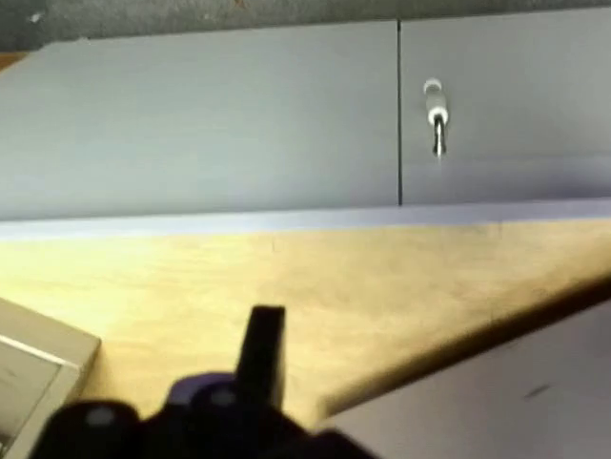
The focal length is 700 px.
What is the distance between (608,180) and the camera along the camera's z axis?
537mm

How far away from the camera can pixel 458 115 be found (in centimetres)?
70.0

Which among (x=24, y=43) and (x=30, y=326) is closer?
(x=30, y=326)

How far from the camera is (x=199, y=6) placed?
1.37 metres

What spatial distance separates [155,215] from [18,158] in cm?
22.9

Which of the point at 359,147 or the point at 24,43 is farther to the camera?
the point at 24,43

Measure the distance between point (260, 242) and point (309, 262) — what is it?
0.125 ft

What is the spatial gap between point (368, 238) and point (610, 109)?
33.5 centimetres

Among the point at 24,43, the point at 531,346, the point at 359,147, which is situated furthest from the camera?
the point at 24,43

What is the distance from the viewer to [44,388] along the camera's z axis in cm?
50.7

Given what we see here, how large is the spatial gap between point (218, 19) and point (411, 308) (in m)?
1.00

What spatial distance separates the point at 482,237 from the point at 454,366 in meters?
0.09

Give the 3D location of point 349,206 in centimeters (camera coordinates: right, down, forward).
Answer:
(3.4, -1.7, 53.6)

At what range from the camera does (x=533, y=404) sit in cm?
42.2

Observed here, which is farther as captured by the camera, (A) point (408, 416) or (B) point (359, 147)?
(B) point (359, 147)

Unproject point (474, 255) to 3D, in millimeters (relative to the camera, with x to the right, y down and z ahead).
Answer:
(120, 18, 494)

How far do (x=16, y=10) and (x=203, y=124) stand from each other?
876 mm

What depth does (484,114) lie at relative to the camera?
701 mm

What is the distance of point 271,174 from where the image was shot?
611 millimetres

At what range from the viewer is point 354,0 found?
132.3 cm

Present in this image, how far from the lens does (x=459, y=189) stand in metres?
0.55

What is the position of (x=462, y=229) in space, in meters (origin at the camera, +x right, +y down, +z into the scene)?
(0.110, 0.000, 0.486)

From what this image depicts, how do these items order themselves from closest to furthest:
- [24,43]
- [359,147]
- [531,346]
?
[531,346] → [359,147] → [24,43]
